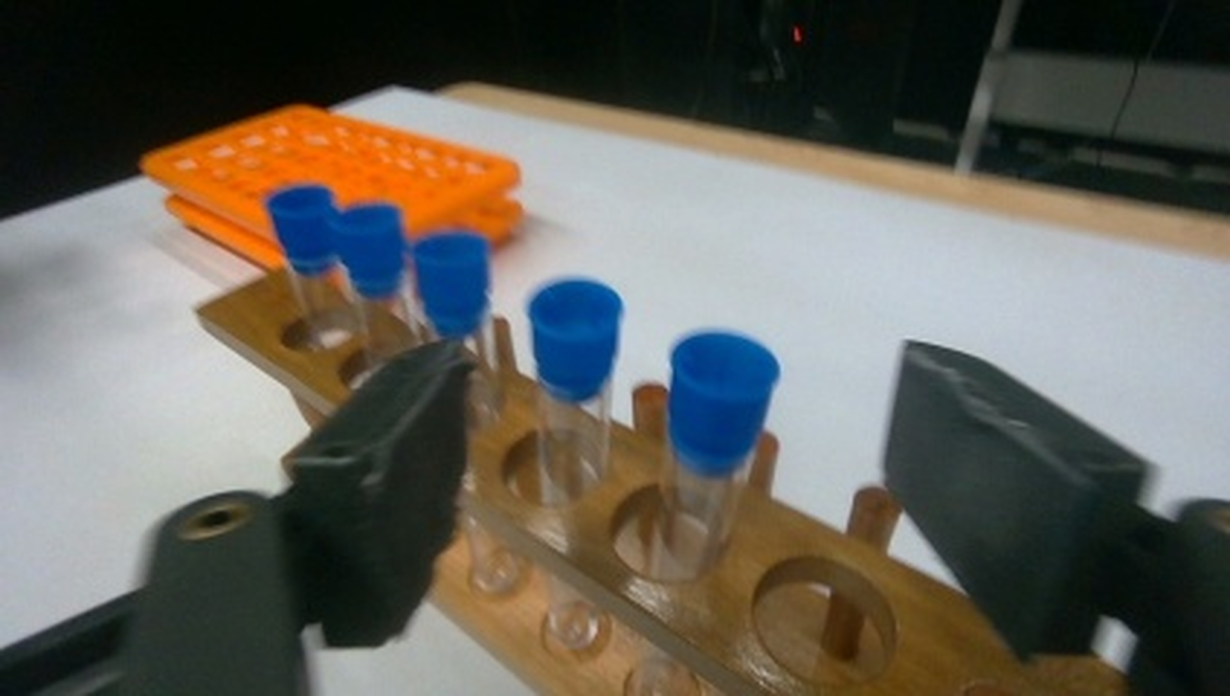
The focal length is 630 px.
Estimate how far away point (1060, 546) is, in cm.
6.2
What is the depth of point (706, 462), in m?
0.10
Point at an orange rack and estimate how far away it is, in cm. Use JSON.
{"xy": [297, 146], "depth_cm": 41.7}
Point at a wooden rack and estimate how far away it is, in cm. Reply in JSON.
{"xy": [735, 622], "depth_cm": 10.4}
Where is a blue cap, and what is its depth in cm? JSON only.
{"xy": [575, 305], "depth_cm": 11.1}
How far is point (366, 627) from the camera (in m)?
0.07
